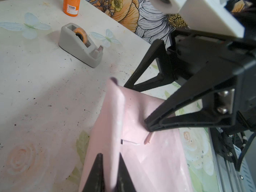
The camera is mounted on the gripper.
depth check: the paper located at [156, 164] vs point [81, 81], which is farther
Point [81, 81]
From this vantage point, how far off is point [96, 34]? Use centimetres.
About 41.3 cm
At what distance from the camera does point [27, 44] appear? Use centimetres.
About 25.4 cm
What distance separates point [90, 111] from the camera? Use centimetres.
About 24.9 cm
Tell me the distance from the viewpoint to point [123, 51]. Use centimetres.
About 43.7 cm
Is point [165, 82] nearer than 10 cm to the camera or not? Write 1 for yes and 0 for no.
0
